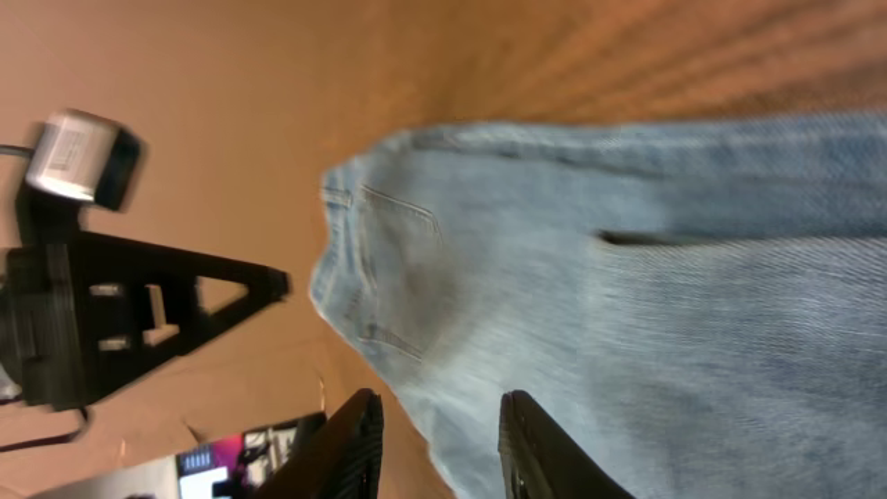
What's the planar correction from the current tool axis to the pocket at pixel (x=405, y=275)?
3.1 cm left, then 11.3 cm down
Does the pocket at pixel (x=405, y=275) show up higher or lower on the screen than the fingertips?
Higher
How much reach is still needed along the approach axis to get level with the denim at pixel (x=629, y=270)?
About 7.8 cm
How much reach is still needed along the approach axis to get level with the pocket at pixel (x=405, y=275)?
About 27.3 cm
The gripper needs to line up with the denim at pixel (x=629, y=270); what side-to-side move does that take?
7.1 cm right
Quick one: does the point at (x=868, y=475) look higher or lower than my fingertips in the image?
Lower
